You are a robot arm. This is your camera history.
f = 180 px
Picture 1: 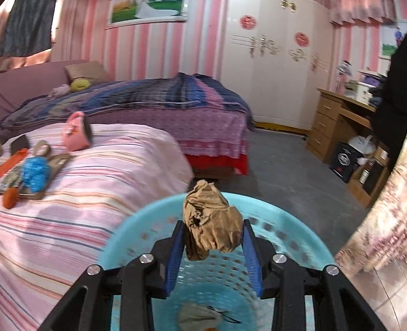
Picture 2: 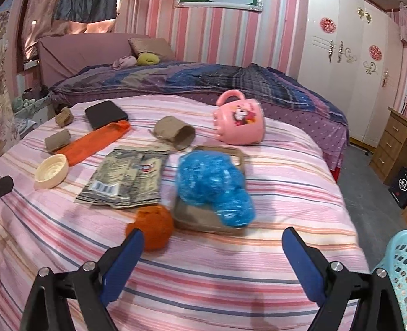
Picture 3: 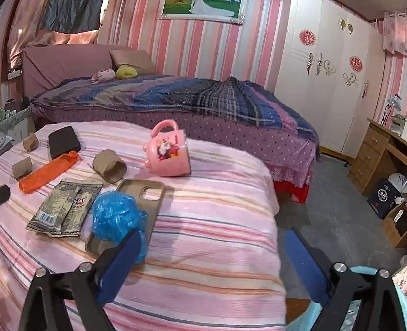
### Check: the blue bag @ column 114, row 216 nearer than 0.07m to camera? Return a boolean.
false

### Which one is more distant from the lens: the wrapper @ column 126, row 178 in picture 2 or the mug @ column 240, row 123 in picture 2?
the mug

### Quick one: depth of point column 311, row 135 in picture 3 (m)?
0.776m

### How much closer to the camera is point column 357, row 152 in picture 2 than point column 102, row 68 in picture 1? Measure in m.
0.669m

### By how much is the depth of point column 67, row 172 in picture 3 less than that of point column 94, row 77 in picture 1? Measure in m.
1.838m

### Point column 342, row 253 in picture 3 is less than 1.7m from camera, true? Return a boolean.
true

